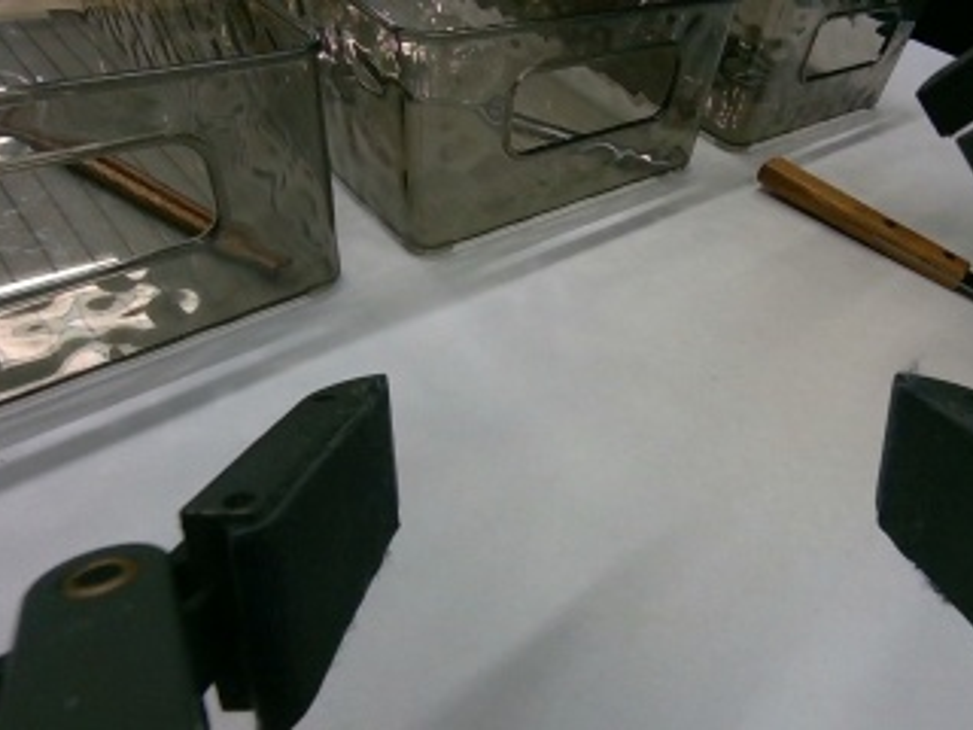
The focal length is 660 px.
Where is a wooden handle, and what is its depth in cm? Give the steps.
Location: (789, 184)
Edge pixels: (762, 167), (961, 277)
Apparent size = √((961 - 762)² + (277 - 167)²) = 227 px
Real size ≈ 9.6 cm
Depth = focal length · real size / apparent size = 660 · 9.6 / 227 = 27.9 cm
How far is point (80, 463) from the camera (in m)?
0.16
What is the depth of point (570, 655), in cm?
14.2
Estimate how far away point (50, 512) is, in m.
0.15
